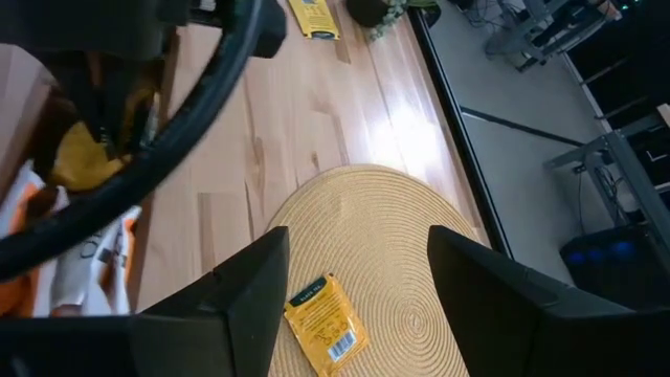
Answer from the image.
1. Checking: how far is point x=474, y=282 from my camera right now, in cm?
About 7.9 cm
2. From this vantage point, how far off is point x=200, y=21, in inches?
About 7.1 in
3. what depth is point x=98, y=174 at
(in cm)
About 21.2 cm
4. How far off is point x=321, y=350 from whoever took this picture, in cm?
About 28.6 cm
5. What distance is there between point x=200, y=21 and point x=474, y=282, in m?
About 0.183 m
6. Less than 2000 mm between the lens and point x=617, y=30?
No
